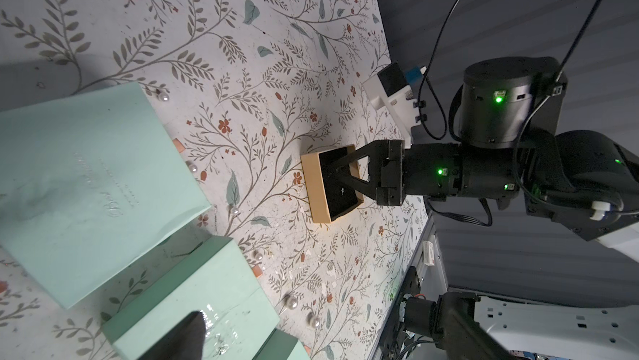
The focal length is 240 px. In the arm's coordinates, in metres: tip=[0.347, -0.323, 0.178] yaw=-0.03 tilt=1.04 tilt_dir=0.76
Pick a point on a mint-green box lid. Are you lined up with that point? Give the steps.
Mint-green box lid: at (211, 284)
Where the gripper would land if lowered straight down: (190, 283)
Offset right in the image ~ 0.015 m
Offset up in the image ~ -0.004 m
Image right, in the arm's axes = (cos(yaw), sin(yaw)) = (cos(-0.03), sin(-0.03)) = (1.000, -0.030)
Image up, in the arm's axes = (-sin(yaw), cos(yaw)) = (0.030, 1.000)
Move = offset right * image right + offset up * image up = 0.015 * (1.000, -0.030) + (-0.004) * (0.030, 1.000) = (0.015, -0.004) m
Target = tip + move = (0.347, -0.323) + (0.015, -0.004) = (0.362, -0.327) m
Length of the move = sqrt(0.015**2 + (-0.004)**2) = 0.016 m
Lined up (within 0.02 m)? 0.016 < 0.02, so yes
